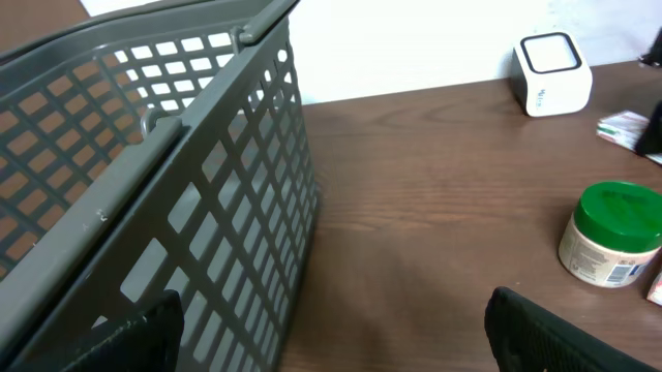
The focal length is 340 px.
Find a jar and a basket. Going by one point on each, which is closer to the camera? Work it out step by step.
Jar: at (610, 244), depth: about 28.5 cm
Basket: at (159, 190), depth: about 12.8 cm
Compare the depths: 12.8 < 28.5
Closer to the camera: basket
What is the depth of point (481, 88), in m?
0.606
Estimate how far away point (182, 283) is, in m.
0.169
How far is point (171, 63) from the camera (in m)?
0.396
